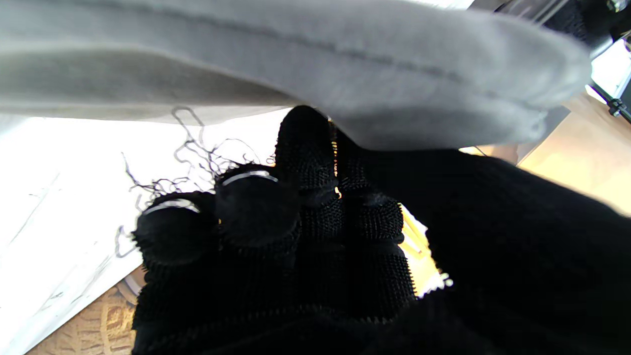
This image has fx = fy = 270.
Q1. Please tell me whether the surface at [62, 216] or the surface at [59, 333] is farther from the camera. Format: JSON
A1. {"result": "surface at [59, 333]"}

Q2. How far away from the viewer does the surface at [383, 226] sit in inches? A rough figure will do. Format: JSON
A2. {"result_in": 4}

Q3. Looking at this photo, is the surface at [14, 294] or the surface at [563, 151] farther from where the picture was taken? Format: JSON
A3. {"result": "surface at [563, 151]"}

Q4. Which lies at a shorter distance from the camera: the surface at [93, 122] or the surface at [103, 233]? Format: JSON
A4. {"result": "surface at [93, 122]"}

Q5. What's the spatial distance between the surface at [62, 216] and the surface at [59, 333] in inches? A rough figure will do. Format: JSON
A5. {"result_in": 15}

